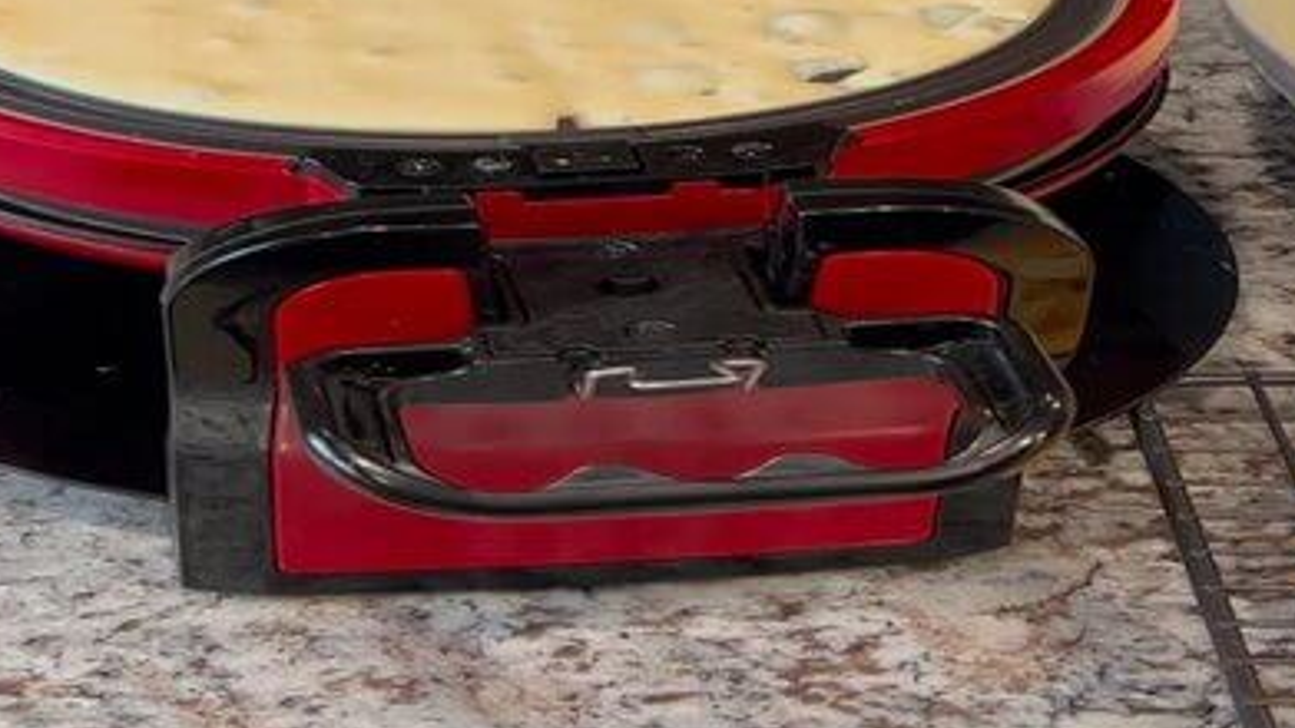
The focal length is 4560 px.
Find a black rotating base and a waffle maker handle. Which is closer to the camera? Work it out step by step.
Black rotating base: at (104, 335), depth ≈ 70.2 cm
Waffle maker handle: at (624, 368), depth ≈ 63.2 cm
Comparison: 63.2 < 70.2
Answer: waffle maker handle
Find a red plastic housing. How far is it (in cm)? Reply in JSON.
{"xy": [240, 180], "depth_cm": 66.1}
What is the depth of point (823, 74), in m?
0.701
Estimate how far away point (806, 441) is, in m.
0.644
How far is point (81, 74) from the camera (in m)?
0.691
